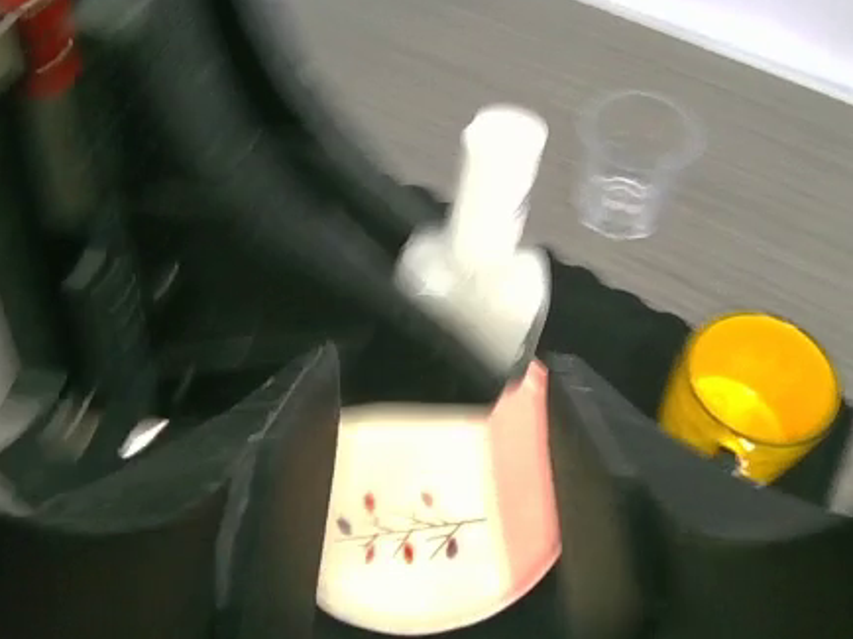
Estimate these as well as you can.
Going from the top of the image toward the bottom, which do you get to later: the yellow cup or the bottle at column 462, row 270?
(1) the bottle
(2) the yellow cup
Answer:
(2) the yellow cup
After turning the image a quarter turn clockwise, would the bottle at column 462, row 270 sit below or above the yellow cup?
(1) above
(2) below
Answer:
(1) above
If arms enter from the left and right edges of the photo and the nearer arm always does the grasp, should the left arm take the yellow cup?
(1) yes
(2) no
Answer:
(2) no
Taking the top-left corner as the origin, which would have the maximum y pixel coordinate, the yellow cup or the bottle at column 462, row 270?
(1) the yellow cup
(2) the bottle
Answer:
(1) the yellow cup
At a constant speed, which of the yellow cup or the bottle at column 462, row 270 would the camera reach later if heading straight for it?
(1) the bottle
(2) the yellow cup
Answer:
(2) the yellow cup
